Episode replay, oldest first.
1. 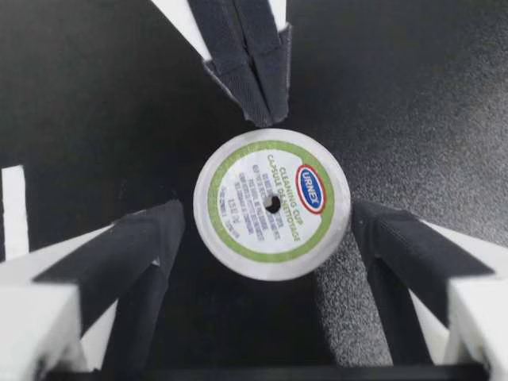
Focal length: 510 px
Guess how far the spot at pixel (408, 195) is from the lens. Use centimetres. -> 19.4 centimeters.
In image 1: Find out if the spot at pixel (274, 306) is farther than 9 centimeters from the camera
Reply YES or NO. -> YES.
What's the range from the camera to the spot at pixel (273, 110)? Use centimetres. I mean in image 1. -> 17.0 centimeters.
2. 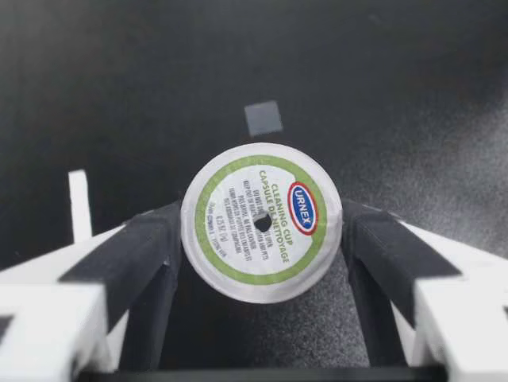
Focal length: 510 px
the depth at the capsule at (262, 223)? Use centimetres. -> 12.3 centimeters.
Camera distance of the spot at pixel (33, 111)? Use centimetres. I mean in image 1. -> 20.3 centimeters.
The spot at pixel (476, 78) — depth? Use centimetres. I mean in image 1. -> 20.8 centimeters.
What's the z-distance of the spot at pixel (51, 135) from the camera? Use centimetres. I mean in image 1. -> 20.0 centimeters.
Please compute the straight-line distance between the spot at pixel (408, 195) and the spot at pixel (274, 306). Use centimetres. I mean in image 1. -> 6.6 centimeters.
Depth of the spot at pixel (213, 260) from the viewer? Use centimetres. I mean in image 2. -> 12.1 centimeters.
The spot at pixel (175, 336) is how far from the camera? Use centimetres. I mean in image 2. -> 23.7 centimeters.
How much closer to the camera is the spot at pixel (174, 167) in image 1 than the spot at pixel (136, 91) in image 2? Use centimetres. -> 7.6 centimeters.
